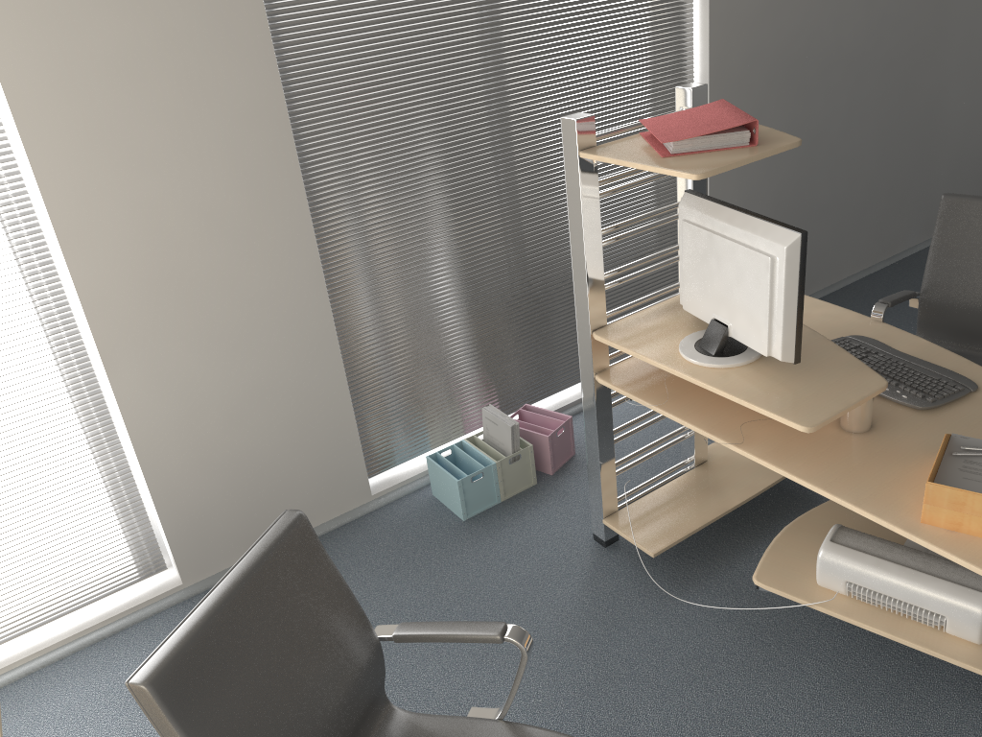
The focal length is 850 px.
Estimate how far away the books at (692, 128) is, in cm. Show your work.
Endpoints: (642, 135), (757, 120)
True size ~ 33.2 cm
Size in pixels = sqrt((757 - 642)**2 + (135 - 120)**2) = 116 px
Distance = focal length * true size / size in pixels = 850 * 33.2 / 116 = 243.3 cm
